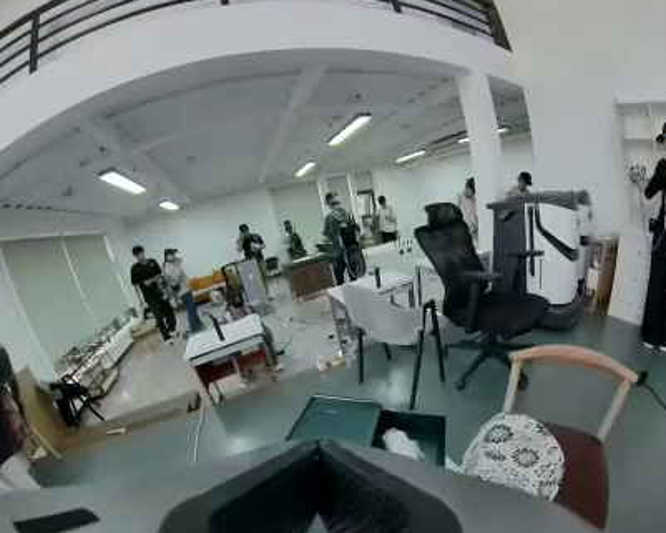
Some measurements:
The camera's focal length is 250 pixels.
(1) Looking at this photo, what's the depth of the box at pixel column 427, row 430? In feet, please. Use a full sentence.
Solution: Measured from the camera, the box at pixel column 427, row 430 is 1.2 ft away.
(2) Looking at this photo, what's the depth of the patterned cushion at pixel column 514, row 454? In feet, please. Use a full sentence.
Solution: Measured from the camera, the patterned cushion at pixel column 514, row 454 is 1.7 ft away.
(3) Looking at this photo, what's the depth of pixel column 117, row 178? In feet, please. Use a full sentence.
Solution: Measured from the camera, pixel column 117, row 178 is 7.7 ft away.
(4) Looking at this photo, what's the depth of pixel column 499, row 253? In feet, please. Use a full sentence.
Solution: Measured from the camera, pixel column 499, row 253 is 6.5 ft away.
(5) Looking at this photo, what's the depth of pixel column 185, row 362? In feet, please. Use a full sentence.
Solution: Measured from the camera, pixel column 185, row 362 is 10.1 ft away.
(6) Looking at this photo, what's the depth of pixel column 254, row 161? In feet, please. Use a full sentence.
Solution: Measured from the camera, pixel column 254, row 161 is 15.3 ft away.
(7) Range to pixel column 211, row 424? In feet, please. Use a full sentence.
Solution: Pixel column 211, row 424 is at a depth of 4.7 ft.
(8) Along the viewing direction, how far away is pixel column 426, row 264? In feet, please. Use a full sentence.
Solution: The camera depth at pixel column 426, row 264 is 8.3 ft.
